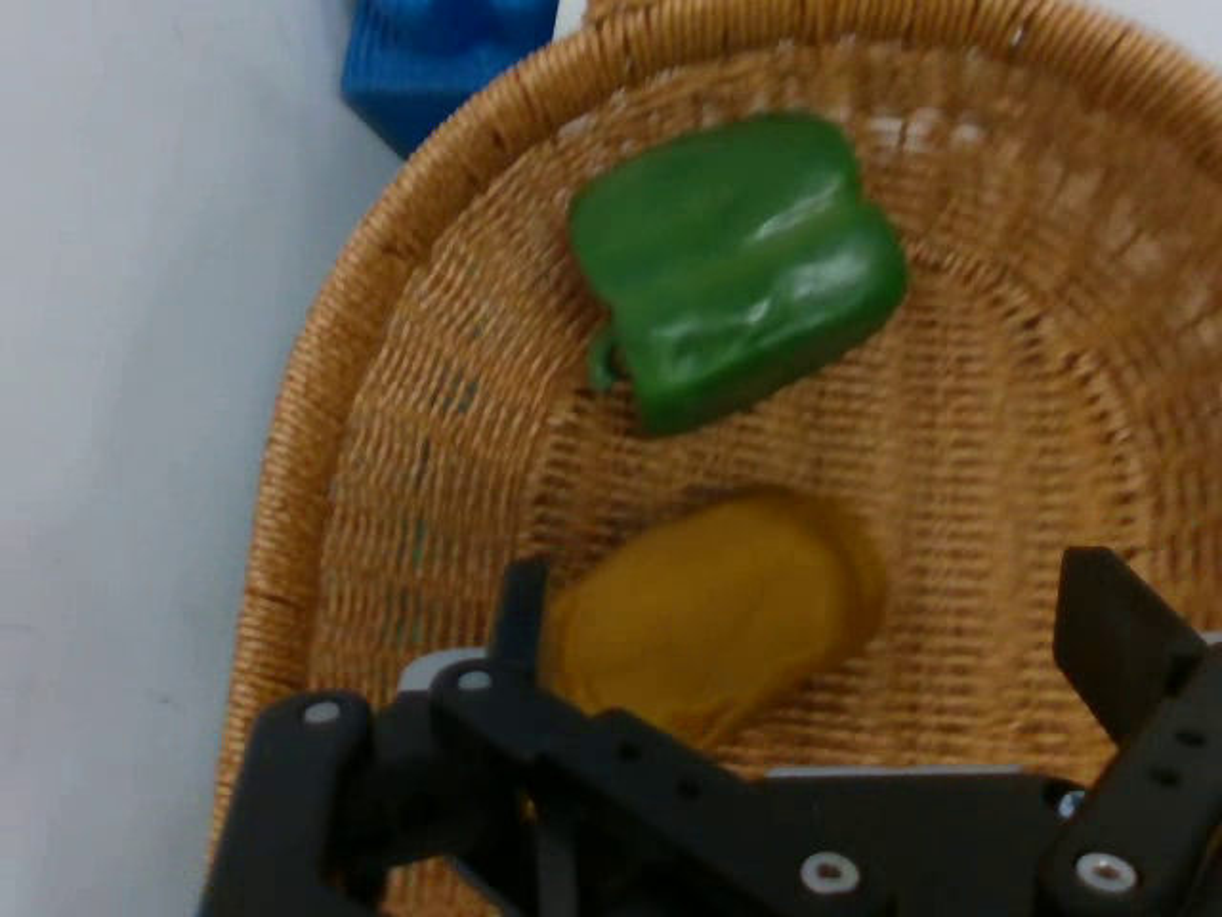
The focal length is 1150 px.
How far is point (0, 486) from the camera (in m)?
0.378
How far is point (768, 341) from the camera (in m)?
0.279
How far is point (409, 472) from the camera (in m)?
0.324
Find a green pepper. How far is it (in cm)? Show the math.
Location: (736, 253)
Opposite edges: (610, 323), (862, 196)
Apparent size = √((862 - 610)² + (323 - 196)²) = 282 px
Actual size ≈ 6.8 cm
Depth = focal length · actual size / apparent size = 1150 · 6.8 / 282 = 27.7 cm
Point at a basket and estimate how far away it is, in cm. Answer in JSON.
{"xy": [1033, 411], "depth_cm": 31.0}
